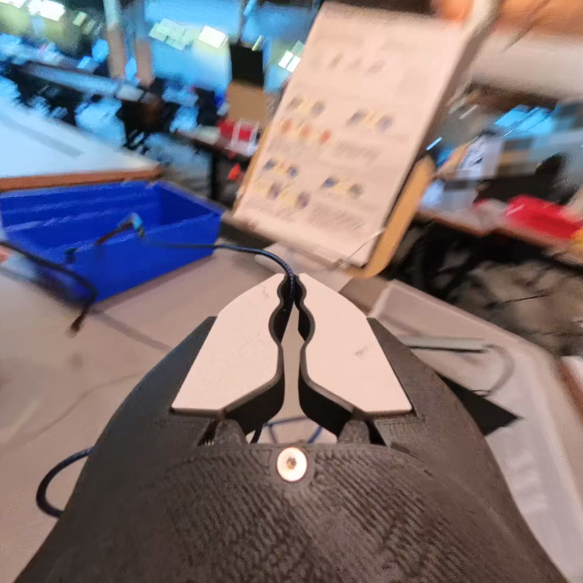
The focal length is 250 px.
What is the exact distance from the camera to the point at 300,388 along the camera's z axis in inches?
3.00

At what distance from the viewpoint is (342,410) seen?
6.6cm

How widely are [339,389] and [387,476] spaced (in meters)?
0.02

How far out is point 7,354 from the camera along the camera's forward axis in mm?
299

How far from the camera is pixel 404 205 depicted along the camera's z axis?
44.0cm

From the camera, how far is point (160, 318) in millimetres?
396

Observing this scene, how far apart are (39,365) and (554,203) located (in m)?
4.96

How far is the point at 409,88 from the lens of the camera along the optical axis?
1.447 feet

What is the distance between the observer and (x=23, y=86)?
3.33m

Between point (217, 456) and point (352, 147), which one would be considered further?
point (352, 147)

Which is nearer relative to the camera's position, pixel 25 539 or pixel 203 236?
pixel 25 539

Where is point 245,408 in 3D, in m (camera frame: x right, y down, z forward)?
(-0.012, 0.031, 0.066)

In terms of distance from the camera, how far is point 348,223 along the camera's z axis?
46.5 cm

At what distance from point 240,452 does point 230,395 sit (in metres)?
0.02

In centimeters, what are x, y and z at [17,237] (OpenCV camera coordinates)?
(-43.7, -8.7, 39.7)

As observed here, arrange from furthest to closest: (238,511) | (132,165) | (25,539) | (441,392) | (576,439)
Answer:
(132,165) → (576,439) → (25,539) → (441,392) → (238,511)

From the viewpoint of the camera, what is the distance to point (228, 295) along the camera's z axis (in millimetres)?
480

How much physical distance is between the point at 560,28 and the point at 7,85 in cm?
850.3

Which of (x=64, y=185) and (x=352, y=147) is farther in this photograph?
(x=64, y=185)

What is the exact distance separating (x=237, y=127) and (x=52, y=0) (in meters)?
5.71

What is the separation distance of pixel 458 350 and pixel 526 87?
688.7cm

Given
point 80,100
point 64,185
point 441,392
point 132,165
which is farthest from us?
point 80,100

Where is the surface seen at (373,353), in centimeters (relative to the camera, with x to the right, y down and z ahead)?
(2.7, 2.0, 8.0)
